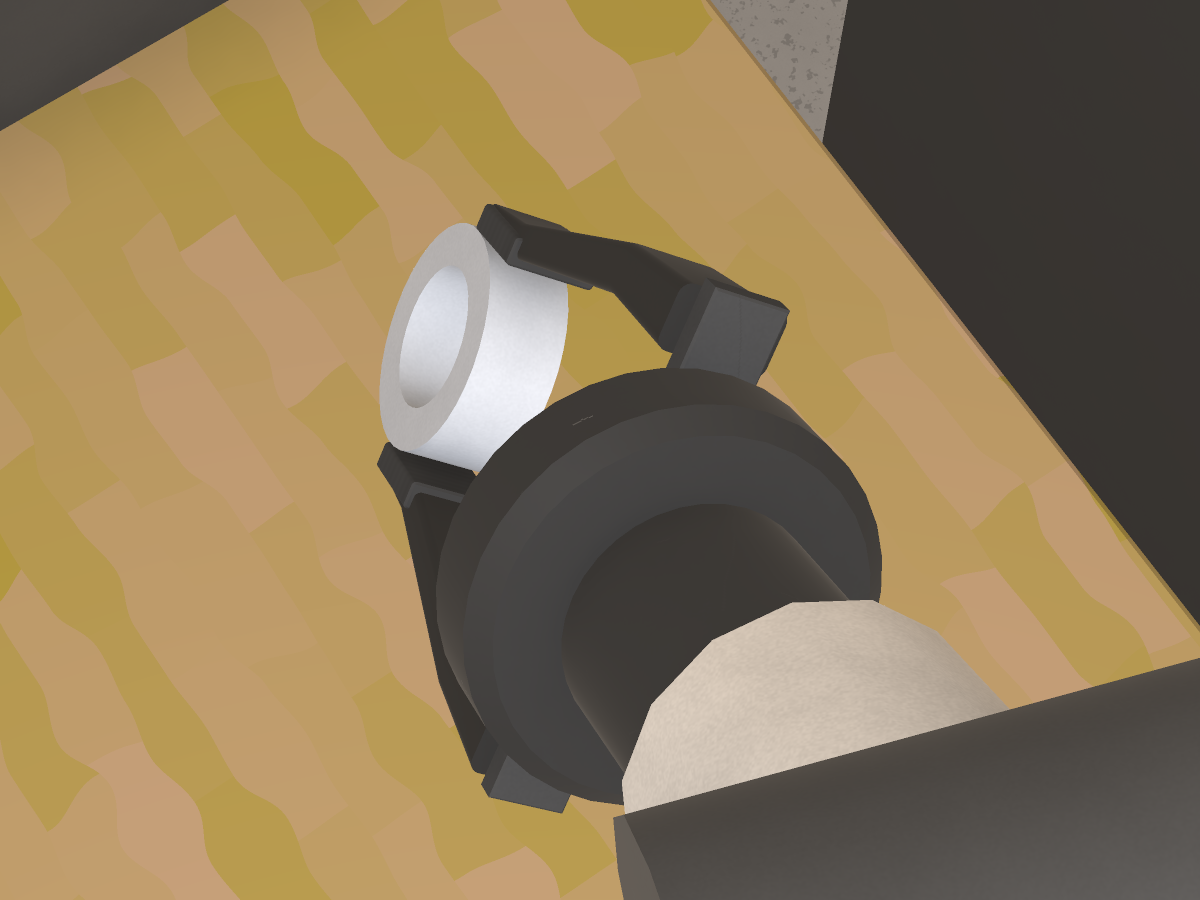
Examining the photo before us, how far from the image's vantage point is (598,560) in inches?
21.09

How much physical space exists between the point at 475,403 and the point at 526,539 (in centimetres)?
11.2

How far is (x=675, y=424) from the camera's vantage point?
0.536 m

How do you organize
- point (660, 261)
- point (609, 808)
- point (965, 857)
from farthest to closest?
point (609, 808), point (660, 261), point (965, 857)

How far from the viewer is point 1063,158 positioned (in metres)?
1.227

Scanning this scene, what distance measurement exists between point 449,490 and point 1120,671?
31.0 centimetres

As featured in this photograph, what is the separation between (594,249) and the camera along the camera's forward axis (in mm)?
600

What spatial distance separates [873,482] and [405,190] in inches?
6.76

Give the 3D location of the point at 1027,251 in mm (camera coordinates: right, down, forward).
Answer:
(184, -85, 1313)

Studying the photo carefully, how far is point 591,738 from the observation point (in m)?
0.555

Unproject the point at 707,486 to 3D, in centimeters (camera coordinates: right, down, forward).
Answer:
(1.9, 0.6, 54.1)

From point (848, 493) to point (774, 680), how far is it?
0.087 meters

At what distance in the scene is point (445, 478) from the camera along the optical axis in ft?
2.163

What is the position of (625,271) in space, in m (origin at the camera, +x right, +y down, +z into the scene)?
(0.005, -0.034, 0.584)

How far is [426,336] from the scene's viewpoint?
677 millimetres

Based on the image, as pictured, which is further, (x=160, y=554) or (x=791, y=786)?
(x=160, y=554)

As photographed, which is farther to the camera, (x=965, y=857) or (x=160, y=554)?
(x=160, y=554)

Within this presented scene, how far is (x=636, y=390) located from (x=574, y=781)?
0.073 meters

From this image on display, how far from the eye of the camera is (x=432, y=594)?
62.7cm

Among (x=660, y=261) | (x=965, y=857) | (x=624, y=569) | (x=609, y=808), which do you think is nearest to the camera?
(x=965, y=857)

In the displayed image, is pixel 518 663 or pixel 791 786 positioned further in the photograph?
pixel 518 663

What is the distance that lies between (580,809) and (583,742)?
1.071ft

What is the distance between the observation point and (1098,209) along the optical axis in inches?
48.19
